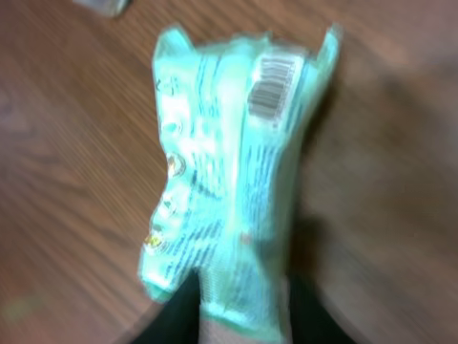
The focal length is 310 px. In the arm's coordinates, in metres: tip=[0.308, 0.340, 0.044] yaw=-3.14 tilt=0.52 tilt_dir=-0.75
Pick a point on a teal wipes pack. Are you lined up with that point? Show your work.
Teal wipes pack: pixel (241, 86)
Where the gripper would land: (272, 263)
Offset right in the picture: about -0.012 m
Offset up in the picture: about 0.063 m
Picture right, in the arm's axes = (cos(yaw), sin(yaw)) = (cos(-3.14), sin(-3.14)) = (-1.000, -0.002)
Picture up, in the arm's axes = (-sin(yaw), cos(yaw)) = (0.002, -1.000)
Move = offset right * picture right + offset up * picture up = -0.012 * (-1.000, -0.002) + 0.063 * (0.002, -1.000) = (0.012, -0.063) m
Target = tip + move = (0.308, 0.340) + (0.012, -0.063) = (0.320, 0.277) m
Length of the move = sqrt(0.012^2 + (-0.063)^2) = 0.064 m
Lined up (within 0.02 m)? 0.064 >= 0.02, so no
